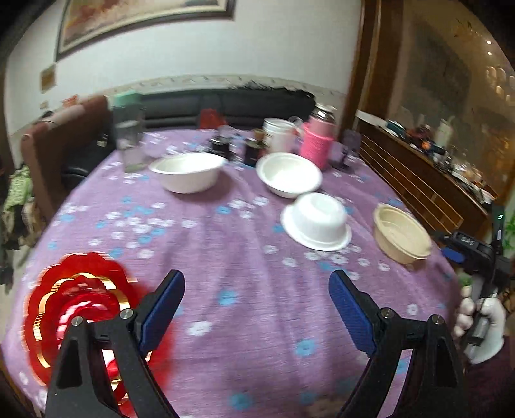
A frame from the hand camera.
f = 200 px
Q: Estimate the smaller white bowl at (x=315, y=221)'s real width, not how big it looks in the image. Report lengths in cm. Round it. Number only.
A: 11
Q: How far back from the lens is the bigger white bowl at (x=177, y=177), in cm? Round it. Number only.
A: 31
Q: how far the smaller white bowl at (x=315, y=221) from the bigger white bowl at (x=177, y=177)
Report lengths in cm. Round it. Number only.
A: 24
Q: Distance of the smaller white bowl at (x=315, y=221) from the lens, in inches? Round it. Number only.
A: 12
